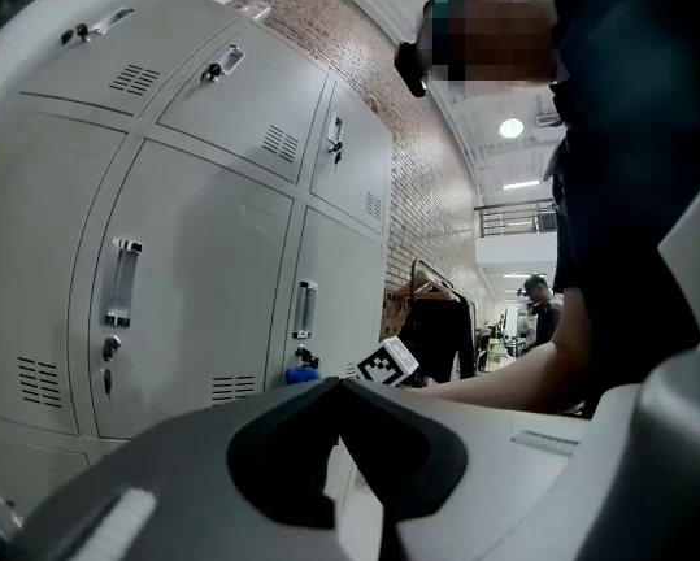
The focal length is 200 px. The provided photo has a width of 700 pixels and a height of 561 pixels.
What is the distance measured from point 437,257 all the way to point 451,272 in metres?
0.61

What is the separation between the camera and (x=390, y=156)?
0.61 metres

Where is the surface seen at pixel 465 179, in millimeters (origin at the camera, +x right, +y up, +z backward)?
(2542, 2209, -3733)

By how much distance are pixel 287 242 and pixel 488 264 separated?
15.360 feet

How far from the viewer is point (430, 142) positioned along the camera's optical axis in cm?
230.2

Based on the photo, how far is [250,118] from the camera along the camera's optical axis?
0.885 feet

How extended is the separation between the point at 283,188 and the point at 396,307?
1.28 metres

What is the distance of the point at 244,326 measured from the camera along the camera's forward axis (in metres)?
0.27

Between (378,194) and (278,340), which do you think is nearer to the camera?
(278,340)

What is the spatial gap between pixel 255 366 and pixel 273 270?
6.40 inches

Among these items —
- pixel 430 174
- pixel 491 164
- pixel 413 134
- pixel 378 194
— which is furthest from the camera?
pixel 491 164

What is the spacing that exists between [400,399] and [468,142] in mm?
5690

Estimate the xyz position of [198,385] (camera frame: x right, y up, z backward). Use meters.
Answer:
(-0.215, -0.149, -0.213)

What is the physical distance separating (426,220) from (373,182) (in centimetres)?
162.6

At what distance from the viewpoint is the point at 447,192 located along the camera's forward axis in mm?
2600

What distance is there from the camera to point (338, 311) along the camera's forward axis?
1.380ft

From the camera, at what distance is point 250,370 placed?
0.28 metres

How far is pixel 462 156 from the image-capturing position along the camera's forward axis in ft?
12.94

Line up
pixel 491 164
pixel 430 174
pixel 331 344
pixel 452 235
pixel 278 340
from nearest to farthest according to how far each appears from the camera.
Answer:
pixel 278 340
pixel 331 344
pixel 430 174
pixel 452 235
pixel 491 164

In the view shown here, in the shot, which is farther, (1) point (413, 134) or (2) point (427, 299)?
(1) point (413, 134)

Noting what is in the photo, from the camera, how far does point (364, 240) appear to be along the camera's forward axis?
19.40 inches

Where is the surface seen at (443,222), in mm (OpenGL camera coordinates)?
(1201, 744, -2357)
